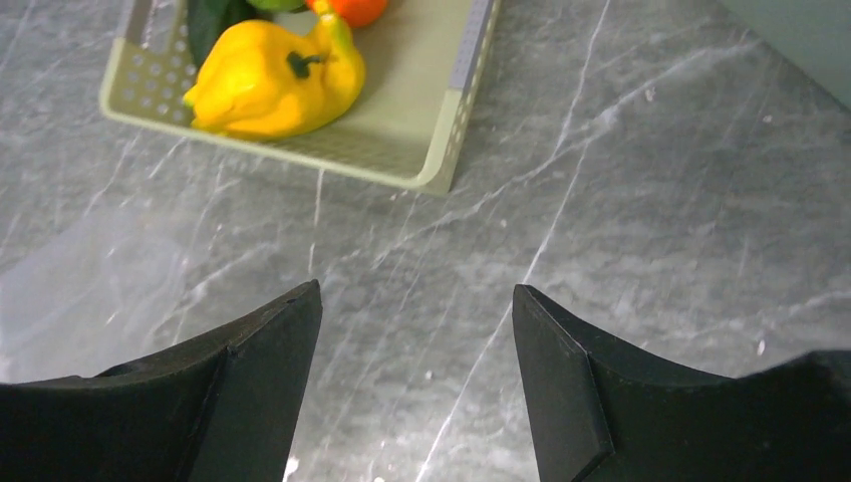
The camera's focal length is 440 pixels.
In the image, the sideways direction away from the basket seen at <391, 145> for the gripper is right.
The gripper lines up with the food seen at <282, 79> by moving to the left.
